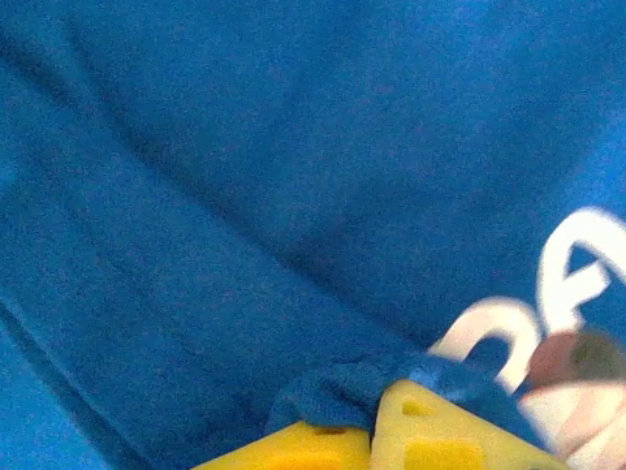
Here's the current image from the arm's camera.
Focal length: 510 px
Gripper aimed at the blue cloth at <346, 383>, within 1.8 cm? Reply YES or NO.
YES
